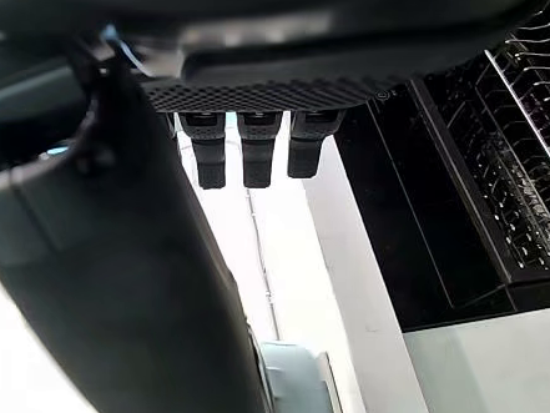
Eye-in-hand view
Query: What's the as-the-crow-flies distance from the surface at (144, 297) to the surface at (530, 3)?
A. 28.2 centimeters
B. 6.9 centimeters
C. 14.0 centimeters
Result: B
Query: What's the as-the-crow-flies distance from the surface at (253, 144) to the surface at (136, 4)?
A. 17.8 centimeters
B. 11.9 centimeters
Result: B
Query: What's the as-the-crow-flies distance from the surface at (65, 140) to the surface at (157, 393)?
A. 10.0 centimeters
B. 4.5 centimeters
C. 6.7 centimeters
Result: B
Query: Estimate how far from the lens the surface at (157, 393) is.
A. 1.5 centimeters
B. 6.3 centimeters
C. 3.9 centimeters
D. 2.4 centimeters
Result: B
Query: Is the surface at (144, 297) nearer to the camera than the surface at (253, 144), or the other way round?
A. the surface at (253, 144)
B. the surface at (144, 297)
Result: B
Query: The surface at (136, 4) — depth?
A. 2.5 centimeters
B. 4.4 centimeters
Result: B
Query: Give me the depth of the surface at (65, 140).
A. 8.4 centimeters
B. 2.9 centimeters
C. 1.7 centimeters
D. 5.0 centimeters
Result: D
